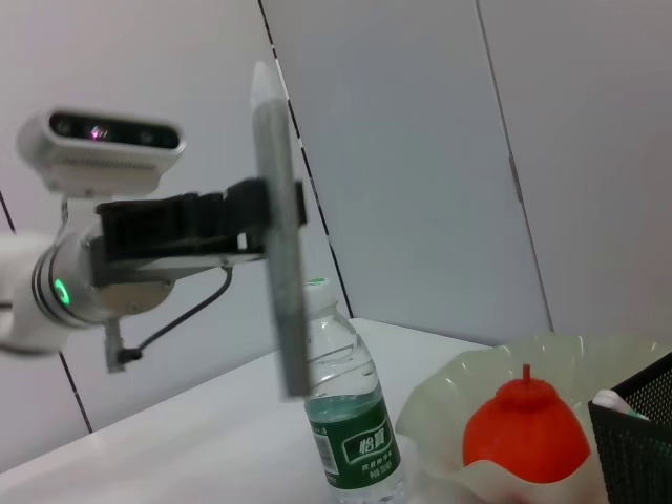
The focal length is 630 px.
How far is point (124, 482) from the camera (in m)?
0.659
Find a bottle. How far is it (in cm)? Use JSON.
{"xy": [347, 410], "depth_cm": 45.6}
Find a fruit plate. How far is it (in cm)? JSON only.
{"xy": [582, 366], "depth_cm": 53.7}
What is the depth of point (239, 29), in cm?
91.8
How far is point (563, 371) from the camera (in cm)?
54.5
